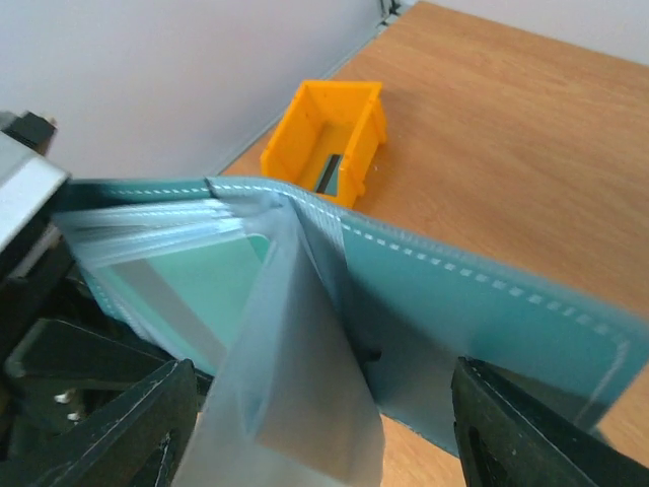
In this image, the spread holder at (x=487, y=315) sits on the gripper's right.
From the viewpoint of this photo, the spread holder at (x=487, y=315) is 3.2 inches away.
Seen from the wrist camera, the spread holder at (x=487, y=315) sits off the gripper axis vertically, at 0.9 inches up.
